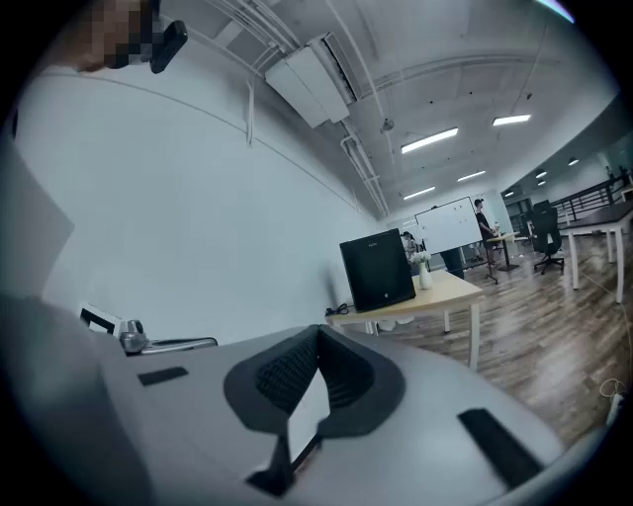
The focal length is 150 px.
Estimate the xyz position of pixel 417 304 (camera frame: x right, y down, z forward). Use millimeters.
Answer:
(624, 331, 808)

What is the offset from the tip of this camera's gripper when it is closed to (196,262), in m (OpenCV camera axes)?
(-0.470, -0.013, 0.384)

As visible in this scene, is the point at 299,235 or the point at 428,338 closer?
the point at 299,235

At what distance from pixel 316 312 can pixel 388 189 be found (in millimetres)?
5984

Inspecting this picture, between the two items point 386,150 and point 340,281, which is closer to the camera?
point 340,281

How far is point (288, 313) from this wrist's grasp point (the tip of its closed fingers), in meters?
0.797

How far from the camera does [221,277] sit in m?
0.565

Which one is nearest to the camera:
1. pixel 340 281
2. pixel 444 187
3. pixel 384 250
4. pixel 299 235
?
pixel 384 250

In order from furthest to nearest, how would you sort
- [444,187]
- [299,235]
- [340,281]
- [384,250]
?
[444,187]
[340,281]
[299,235]
[384,250]

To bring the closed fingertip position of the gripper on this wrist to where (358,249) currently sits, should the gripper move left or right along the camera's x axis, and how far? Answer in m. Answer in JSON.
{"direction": "right", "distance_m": 0.281}

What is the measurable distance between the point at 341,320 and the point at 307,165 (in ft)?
5.523

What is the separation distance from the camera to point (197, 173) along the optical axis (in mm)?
547

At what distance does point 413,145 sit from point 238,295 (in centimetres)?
358.0

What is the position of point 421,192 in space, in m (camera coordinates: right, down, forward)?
(4.055, -2.350, 4.947)

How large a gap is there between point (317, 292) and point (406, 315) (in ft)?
2.128

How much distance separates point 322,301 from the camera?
1152mm

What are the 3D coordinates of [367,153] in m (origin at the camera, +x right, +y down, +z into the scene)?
(1.303, -2.615, 3.444)

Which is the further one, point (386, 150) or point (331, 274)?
point (386, 150)

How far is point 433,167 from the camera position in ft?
13.750

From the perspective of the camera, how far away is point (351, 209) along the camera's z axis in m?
2.839

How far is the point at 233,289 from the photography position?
1.972ft

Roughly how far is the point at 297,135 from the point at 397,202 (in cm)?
531.0

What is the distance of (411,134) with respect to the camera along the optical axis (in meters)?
2.808

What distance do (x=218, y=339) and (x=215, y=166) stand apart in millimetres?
830

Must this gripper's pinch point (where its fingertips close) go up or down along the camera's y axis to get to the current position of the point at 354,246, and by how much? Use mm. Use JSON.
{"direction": "up", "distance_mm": 91}

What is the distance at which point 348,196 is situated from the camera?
118.24 inches

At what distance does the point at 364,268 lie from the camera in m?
0.983
